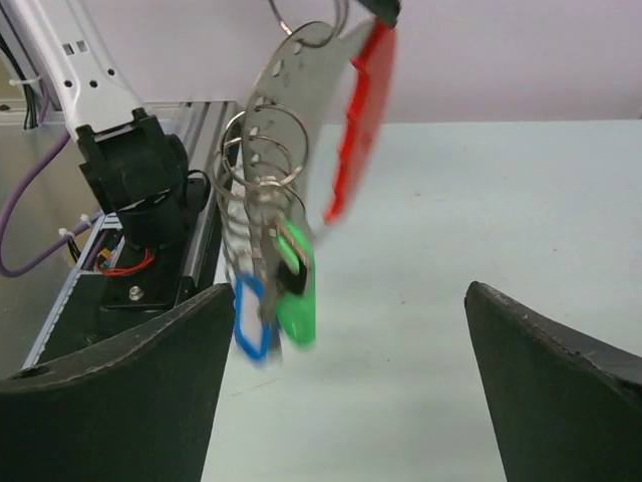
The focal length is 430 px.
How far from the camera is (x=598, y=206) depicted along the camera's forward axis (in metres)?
0.52

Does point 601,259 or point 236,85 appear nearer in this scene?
point 601,259

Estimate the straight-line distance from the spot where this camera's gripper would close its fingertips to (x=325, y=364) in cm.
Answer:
26.1

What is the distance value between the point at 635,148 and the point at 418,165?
0.33 metres

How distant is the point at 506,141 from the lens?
62.9cm

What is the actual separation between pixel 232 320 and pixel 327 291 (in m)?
0.30

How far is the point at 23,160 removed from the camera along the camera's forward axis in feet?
2.08

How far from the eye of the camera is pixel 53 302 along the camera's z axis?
17.84 inches

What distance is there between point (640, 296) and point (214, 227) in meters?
0.48

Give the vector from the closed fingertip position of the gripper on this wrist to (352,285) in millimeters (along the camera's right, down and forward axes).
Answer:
(24, 29, 304)

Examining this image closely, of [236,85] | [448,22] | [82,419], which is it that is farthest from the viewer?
[236,85]

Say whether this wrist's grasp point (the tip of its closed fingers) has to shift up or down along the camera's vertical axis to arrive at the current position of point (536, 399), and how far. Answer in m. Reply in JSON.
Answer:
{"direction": "down", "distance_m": 0.017}

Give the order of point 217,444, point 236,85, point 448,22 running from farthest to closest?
point 236,85
point 448,22
point 217,444

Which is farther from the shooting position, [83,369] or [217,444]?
[217,444]

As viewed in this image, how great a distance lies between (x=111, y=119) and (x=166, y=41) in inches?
13.34

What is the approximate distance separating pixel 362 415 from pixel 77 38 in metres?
0.39

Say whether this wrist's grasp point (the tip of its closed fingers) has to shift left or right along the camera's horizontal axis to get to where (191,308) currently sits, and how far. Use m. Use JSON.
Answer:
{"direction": "left", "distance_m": 0.045}

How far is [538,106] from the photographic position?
2.348ft

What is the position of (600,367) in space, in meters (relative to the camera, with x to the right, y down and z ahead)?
(0.051, 0.023, 0.074)

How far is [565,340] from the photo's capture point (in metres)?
0.09

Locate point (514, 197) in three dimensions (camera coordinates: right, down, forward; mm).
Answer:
(250, -56, 540)

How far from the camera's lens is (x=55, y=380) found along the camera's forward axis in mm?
71

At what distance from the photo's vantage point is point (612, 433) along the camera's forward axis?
0.06 meters

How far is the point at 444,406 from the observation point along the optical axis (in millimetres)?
359

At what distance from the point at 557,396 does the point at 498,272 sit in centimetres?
40.1

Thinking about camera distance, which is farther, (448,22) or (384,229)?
(448,22)

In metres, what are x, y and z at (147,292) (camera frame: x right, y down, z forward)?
(-0.172, 0.052, 0.444)
